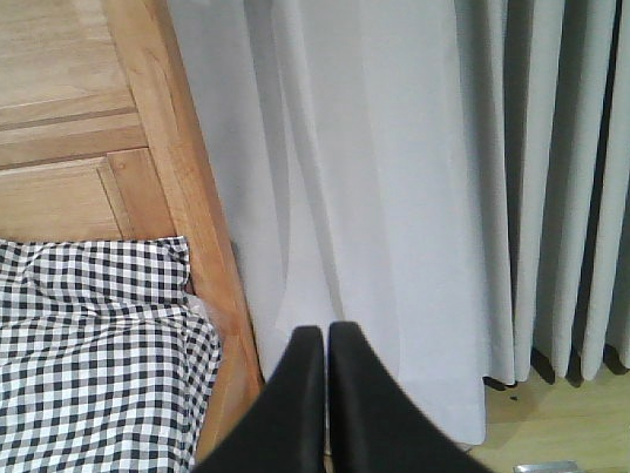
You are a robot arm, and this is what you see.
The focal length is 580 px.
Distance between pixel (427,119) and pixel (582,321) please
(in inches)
24.3 in
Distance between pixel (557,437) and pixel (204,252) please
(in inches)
32.3 in
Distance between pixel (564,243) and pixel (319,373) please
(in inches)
44.4 in
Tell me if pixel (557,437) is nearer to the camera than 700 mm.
Nope
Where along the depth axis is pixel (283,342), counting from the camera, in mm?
1043 mm
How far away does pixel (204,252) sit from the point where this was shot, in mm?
903 mm
